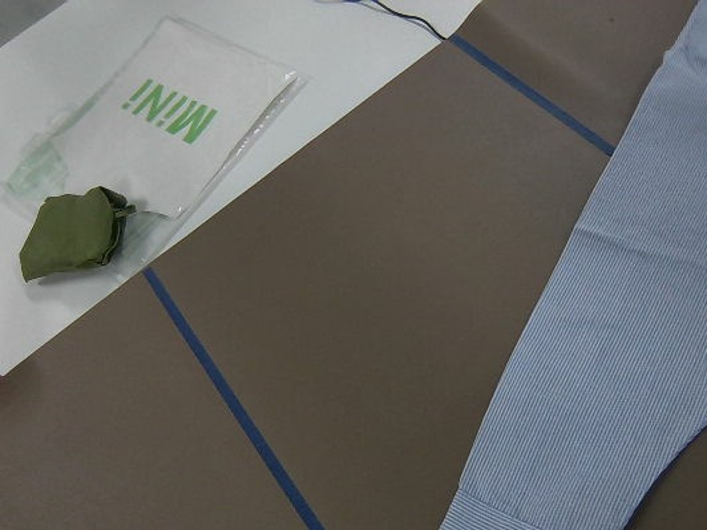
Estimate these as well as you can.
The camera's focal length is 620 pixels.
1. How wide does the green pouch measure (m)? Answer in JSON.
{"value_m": 0.126}
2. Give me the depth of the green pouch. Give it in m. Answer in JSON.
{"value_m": 0.745}
